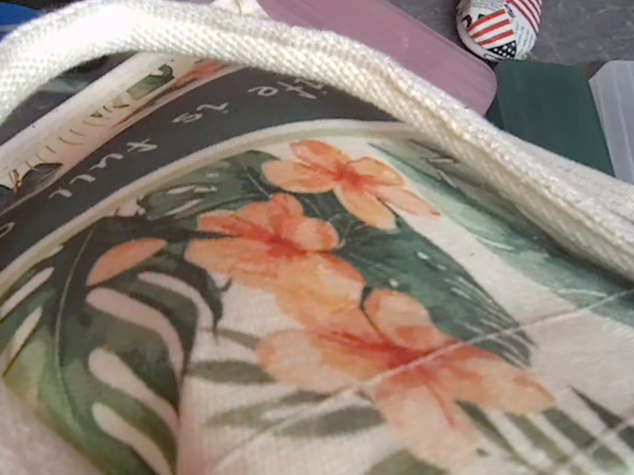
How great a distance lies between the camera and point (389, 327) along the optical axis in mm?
121

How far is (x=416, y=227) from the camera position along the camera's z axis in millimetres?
151

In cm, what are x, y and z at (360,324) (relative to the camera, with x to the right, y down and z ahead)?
(0.7, 1.5, 12.0)

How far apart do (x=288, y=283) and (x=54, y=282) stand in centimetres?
4.9

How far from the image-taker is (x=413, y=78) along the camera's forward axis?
7.00 inches

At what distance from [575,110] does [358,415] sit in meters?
0.46

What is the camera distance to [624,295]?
0.482 feet

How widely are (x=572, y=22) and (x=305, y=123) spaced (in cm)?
48.8

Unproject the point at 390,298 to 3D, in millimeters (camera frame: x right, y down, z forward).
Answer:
(13, 11, 128)

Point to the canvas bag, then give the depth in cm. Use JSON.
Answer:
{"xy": [310, 314], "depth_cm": 12.0}

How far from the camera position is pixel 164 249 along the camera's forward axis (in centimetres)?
13.2

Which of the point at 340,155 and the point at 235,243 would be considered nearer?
the point at 235,243

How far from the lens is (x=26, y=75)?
141 millimetres

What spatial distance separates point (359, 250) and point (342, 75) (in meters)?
0.06

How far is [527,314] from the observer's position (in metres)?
0.13

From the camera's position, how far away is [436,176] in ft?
0.56
